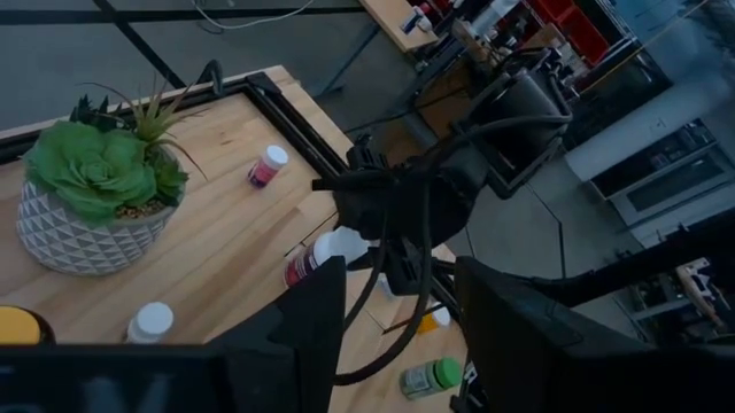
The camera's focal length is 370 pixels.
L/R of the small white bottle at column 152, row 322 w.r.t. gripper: left
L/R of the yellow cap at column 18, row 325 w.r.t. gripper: left
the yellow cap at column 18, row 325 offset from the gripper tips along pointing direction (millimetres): 115
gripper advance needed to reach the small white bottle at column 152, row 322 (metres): 0.213
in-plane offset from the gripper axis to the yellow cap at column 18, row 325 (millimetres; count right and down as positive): (-254, 107)
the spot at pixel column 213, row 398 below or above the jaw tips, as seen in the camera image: below
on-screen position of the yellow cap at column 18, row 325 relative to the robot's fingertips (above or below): below
